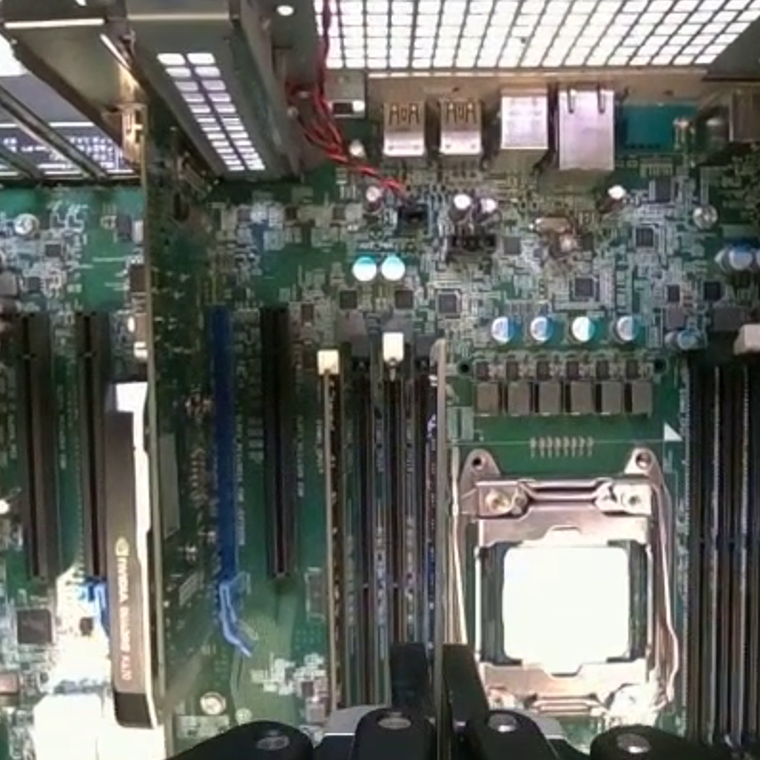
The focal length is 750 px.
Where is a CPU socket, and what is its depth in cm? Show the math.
Pixel: (570, 585)
Edge pixels: (567, 480), (567, 715)
Size in the image = 715 - 480 = 235 px
True size ~ 8.1 cm
Depth = focal length * true size / size in the image = 750 * 8.1 / 235 = 25.9 cm
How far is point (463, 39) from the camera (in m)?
0.194
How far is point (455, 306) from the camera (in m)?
0.254
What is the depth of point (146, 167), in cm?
18.1
